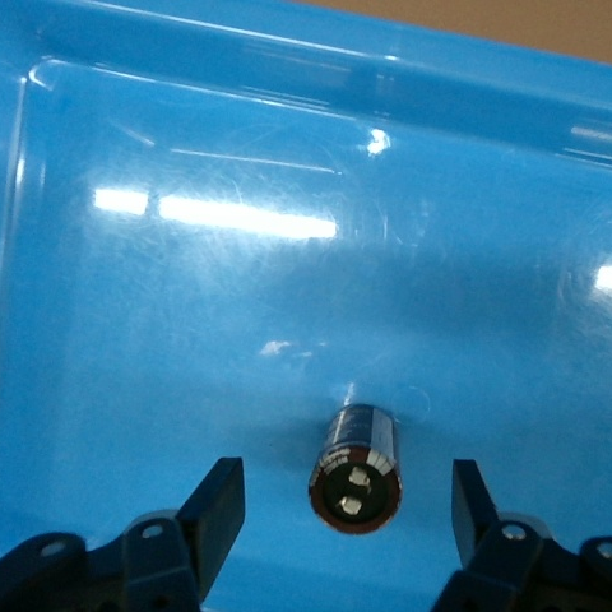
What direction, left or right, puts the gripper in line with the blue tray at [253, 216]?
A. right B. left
B.
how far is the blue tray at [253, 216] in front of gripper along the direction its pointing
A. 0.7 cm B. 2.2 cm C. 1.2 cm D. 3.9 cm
D.
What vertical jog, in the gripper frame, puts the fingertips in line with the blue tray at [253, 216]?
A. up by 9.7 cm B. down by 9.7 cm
A.
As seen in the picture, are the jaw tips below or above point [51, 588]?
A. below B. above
B.
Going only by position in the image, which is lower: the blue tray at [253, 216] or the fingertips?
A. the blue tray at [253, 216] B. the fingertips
B.
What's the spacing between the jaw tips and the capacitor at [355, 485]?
0.9 cm
